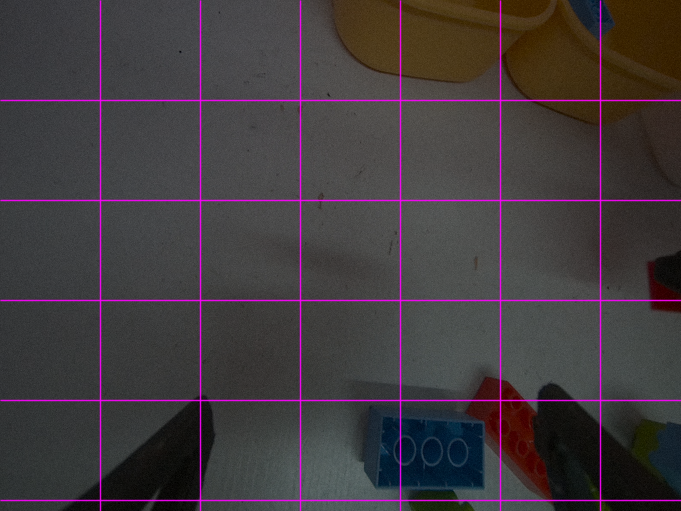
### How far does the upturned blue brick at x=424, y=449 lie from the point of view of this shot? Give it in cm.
16.0 cm.

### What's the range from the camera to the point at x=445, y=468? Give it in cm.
15.8 cm.

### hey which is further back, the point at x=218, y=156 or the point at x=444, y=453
The point at x=218, y=156.

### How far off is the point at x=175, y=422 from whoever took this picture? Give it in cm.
7.8 cm.

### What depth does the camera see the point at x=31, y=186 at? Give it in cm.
15.6 cm.

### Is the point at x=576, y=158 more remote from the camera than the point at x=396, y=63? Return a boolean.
True

